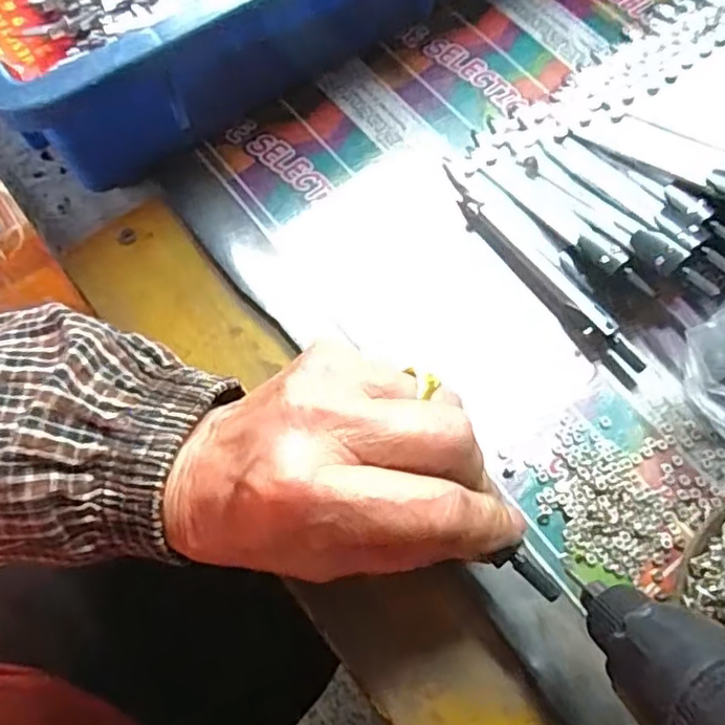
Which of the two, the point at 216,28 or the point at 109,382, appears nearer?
the point at 109,382

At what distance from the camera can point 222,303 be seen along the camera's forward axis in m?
0.303

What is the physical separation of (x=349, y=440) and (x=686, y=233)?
0.591ft

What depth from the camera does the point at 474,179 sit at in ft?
1.064

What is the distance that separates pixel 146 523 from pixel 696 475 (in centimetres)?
20.7

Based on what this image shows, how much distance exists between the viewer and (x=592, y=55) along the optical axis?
363 millimetres

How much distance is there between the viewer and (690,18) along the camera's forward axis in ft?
1.165

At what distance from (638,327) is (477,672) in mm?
159

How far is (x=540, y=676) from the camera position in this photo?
232 millimetres

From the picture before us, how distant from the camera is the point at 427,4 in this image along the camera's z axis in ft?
1.166

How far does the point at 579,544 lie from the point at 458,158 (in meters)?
0.189

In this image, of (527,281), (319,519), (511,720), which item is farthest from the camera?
(527,281)

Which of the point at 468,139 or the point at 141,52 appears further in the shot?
the point at 468,139

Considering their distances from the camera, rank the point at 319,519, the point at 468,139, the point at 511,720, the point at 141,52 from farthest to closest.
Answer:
the point at 468,139
the point at 141,52
the point at 511,720
the point at 319,519

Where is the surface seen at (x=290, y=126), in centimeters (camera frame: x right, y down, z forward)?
(-3.7, -12.1, 34.6)

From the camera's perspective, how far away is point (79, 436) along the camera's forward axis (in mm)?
225

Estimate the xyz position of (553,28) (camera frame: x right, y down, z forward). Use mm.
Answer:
(105, -184, 372)

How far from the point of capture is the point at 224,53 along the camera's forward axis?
0.301 metres

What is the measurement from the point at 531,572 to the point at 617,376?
107 millimetres

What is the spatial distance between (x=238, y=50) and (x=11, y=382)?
0.176 meters

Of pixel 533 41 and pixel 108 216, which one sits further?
pixel 533 41

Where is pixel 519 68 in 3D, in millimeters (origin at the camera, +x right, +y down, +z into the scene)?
(84, -157, 361)

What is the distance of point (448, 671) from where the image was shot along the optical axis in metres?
0.237
